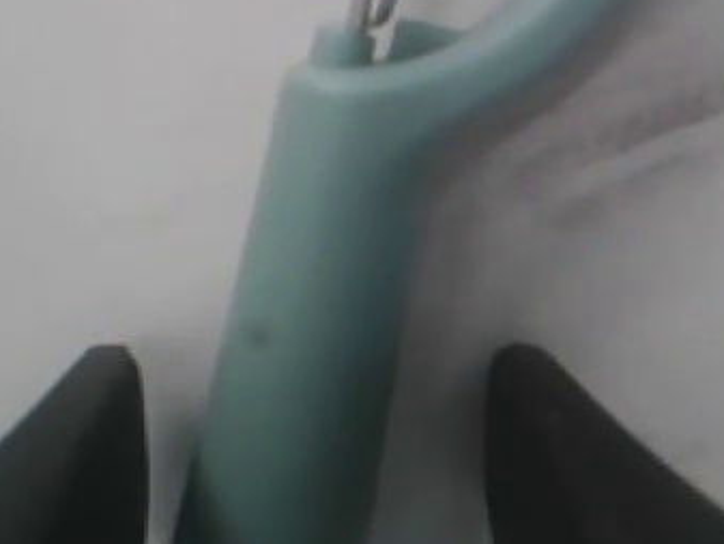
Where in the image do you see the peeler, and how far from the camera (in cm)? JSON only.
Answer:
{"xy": [362, 173], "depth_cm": 10.3}

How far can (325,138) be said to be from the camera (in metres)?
0.102

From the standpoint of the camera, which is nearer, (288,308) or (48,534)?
(48,534)

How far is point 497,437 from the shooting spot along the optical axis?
111mm

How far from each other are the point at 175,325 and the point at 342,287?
28 mm

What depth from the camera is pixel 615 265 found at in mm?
120

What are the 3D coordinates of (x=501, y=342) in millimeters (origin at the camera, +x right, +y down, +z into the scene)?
(16, 8, 123)

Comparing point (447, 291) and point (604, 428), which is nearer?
point (604, 428)

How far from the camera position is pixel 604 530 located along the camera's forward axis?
0.085 m

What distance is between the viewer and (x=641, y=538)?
0.083m

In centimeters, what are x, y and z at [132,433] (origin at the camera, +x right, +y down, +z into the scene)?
(-2.4, 1.7, 11.2)

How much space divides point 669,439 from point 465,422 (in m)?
0.023

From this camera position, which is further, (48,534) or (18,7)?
(18,7)

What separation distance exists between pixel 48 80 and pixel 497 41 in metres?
0.050

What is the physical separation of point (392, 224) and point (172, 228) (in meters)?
0.029

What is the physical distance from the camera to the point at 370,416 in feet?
0.365

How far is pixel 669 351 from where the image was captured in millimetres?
122

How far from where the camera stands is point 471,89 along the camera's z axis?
0.104 metres
